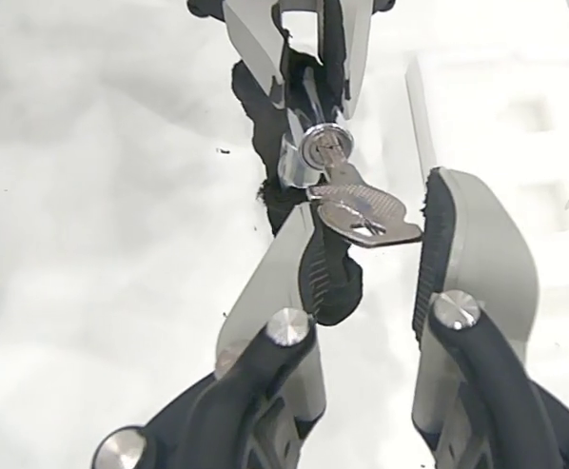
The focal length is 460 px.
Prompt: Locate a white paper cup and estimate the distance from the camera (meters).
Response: not in this picture

